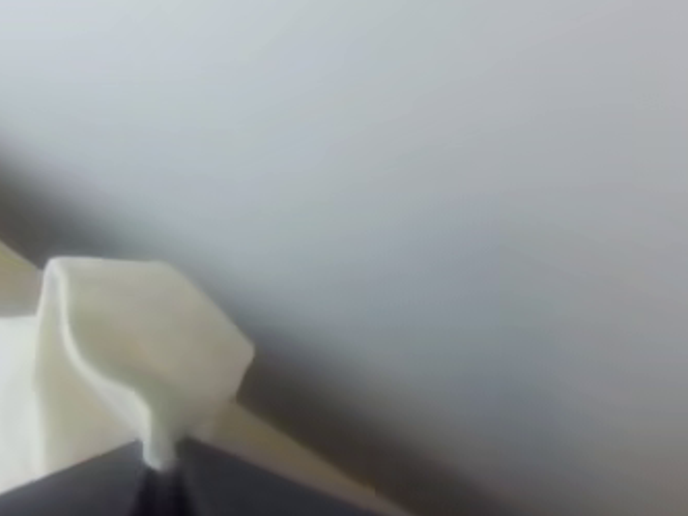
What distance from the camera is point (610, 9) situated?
47.5cm

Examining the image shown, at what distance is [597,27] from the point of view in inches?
19.09

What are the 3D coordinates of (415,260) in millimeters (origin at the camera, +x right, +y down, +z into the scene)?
(64, 2, 631)

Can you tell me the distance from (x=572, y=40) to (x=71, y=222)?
0.579 m

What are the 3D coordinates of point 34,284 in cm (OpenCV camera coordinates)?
(-24.4, 2.1, 52.7)

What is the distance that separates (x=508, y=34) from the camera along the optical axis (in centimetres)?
51.4

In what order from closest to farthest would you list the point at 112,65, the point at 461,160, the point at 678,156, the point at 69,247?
the point at 678,156, the point at 461,160, the point at 112,65, the point at 69,247

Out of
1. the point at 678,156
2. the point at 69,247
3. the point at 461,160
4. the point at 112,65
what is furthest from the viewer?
the point at 69,247

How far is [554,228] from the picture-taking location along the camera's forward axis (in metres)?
0.568

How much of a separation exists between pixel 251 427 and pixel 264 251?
0.734ft

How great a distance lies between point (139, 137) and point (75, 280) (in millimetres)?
603

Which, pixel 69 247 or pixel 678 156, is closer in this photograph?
pixel 678 156

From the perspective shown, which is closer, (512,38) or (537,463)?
(512,38)

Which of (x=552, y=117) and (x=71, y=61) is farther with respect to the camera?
(x=71, y=61)

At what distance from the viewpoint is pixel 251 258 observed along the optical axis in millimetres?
701

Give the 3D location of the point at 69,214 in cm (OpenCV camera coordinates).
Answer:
(-31.5, -5.2, 77.8)

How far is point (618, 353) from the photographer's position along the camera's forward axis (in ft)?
1.940

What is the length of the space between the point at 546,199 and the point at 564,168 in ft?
0.103

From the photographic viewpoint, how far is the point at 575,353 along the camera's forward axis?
1.997 feet

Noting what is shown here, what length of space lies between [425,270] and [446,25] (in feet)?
0.702

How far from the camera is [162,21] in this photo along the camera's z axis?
2.037ft

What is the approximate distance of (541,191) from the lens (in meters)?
0.559

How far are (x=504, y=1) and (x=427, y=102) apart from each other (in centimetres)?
10.6
